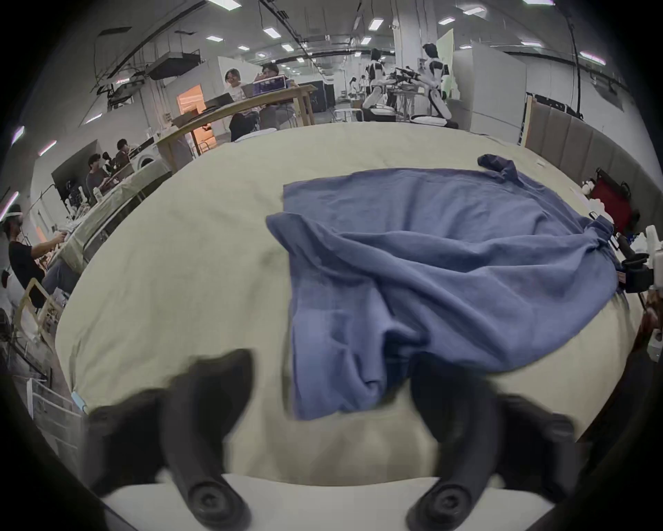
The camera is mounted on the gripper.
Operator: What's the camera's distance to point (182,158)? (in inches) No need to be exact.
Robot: Point (182,158) sits about 65 in away.
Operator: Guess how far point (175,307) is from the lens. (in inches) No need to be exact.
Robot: Around 6 in.
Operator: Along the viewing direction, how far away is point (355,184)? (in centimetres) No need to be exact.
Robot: Point (355,184) sits about 28 cm away.
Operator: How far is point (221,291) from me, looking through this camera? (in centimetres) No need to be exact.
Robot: Maybe 17 cm.
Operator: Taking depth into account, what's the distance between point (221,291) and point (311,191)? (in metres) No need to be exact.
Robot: About 0.19 m.
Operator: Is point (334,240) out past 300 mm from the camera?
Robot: no
